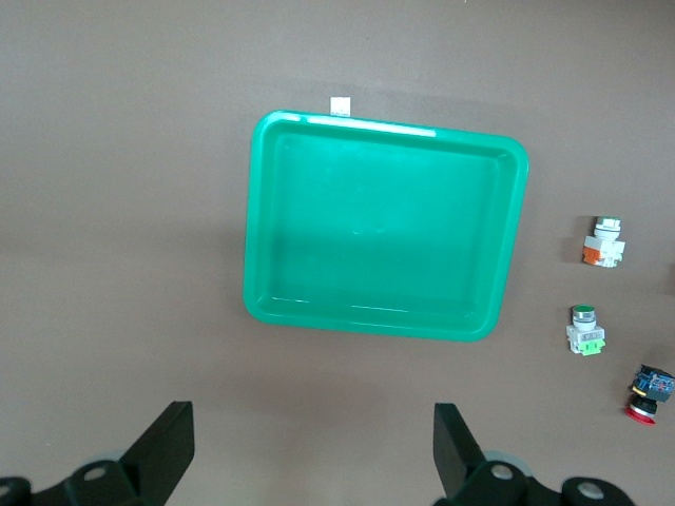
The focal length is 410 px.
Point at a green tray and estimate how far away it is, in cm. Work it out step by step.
Pixel: (383, 226)
Edges: (248, 213), (514, 242)
Apparent size = sqrt((514 - 248)**2 + (242 - 213)**2) = 268 px
True size ~ 32.9 cm
Depth = focal length * true size / apparent size = 410 * 32.9 / 268 = 50.3 cm
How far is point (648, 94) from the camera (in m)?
0.50
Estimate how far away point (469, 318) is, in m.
0.55
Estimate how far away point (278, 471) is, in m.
0.61
